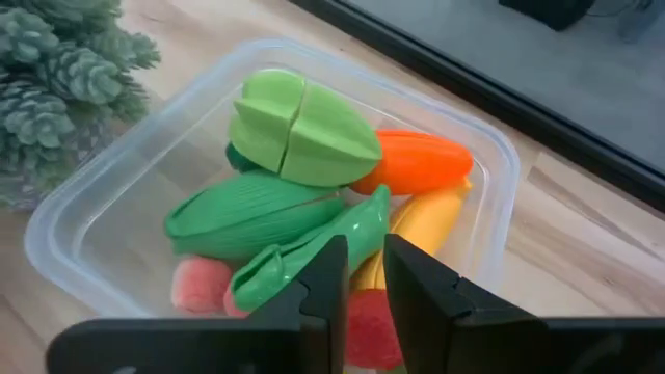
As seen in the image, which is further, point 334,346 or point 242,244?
point 242,244

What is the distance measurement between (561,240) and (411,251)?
202 millimetres

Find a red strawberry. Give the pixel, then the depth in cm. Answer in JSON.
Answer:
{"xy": [370, 327], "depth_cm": 13.8}

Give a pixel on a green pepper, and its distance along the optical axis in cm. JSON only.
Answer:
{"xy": [296, 131], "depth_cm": 15.6}

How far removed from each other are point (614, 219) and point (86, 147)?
0.344 m

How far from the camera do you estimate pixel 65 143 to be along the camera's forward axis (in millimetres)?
149

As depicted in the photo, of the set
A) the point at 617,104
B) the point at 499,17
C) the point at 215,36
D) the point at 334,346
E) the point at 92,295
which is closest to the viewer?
the point at 334,346

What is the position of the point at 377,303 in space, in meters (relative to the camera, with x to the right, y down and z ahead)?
(0.019, 0.049, 0.144)

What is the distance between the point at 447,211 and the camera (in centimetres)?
18.6

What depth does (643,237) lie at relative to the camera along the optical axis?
0.246 meters

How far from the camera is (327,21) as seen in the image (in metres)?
0.346

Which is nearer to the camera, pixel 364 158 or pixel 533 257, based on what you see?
pixel 364 158

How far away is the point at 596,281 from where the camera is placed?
0.221 m

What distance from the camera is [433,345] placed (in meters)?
0.067

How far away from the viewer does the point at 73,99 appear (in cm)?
13.4

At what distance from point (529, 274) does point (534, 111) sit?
0.486 feet

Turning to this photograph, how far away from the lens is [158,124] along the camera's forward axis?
6.37 inches

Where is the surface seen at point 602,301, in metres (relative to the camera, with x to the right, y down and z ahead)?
(0.171, 0.072, 0.213)

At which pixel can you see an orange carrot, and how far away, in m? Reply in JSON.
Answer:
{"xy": [422, 165], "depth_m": 0.176}

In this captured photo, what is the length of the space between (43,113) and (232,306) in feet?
0.350
